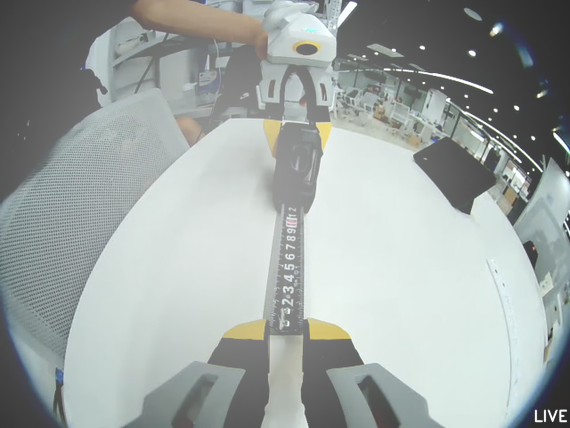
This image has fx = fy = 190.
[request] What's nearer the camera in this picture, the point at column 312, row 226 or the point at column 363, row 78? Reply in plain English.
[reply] The point at column 312, row 226 is closer.
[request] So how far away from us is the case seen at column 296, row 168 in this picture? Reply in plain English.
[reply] Looks like 173 millimeters.
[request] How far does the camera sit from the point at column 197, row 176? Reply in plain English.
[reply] 250 millimeters.
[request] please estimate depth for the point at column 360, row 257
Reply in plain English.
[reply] 180 millimeters or so.
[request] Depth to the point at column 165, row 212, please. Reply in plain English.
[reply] About 192 millimeters.
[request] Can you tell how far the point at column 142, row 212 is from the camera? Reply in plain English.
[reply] Roughly 187 millimeters.
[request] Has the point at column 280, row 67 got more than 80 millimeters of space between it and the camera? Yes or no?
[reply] Yes
